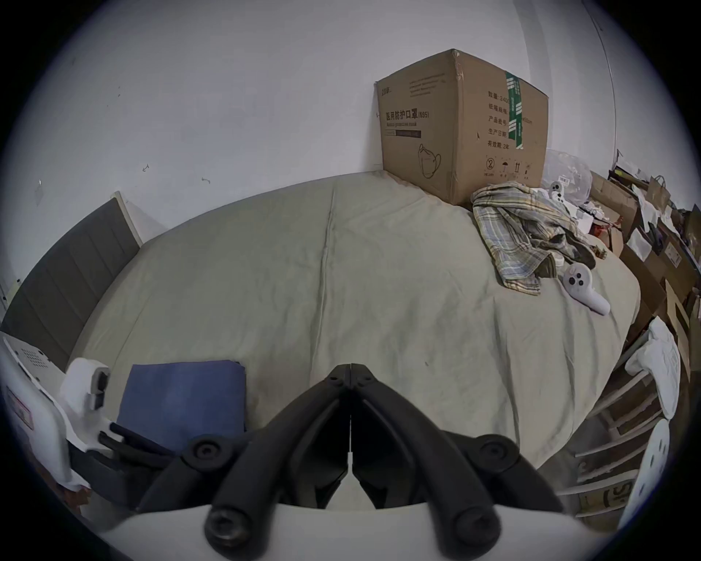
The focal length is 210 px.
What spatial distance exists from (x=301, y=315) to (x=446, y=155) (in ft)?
2.013

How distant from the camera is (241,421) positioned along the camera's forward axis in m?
0.169

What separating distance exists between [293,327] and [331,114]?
39.69 inches

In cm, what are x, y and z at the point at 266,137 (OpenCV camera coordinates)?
(-39.5, -68.0, 77.8)

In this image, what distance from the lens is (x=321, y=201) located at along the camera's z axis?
67.0cm

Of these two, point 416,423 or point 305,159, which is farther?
point 305,159

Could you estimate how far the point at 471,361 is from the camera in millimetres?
208

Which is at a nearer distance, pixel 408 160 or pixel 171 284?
pixel 171 284

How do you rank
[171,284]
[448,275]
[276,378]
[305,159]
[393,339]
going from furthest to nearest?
[305,159], [171,284], [448,275], [393,339], [276,378]

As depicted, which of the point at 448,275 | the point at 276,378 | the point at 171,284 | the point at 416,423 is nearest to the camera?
the point at 416,423

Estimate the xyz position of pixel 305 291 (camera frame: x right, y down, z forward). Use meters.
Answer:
(-0.072, 0.017, 0.331)

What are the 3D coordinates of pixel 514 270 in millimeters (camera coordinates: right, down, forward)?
(295, -18, 297)

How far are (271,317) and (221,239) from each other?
42.1 centimetres

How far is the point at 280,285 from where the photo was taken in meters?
0.350

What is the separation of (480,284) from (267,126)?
1.046 meters

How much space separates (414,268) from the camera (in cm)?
34.7

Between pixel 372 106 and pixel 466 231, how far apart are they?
33.95 inches

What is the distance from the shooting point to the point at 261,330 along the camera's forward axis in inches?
10.96

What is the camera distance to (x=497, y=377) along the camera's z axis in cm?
18.4

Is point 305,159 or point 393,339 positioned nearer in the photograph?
point 393,339

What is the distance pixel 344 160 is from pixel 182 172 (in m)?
0.855

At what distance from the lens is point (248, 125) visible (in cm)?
71.4

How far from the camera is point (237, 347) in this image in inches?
10.13
